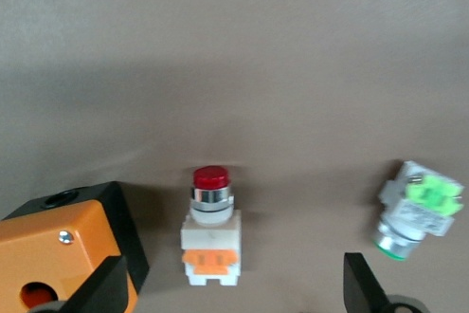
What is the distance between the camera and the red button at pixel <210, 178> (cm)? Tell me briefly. The red button at pixel <210, 178> is at a depth of 23.2 centimetres.
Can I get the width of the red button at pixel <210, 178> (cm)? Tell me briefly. The real-world width of the red button at pixel <210, 178> is close to 2.2 centimetres.
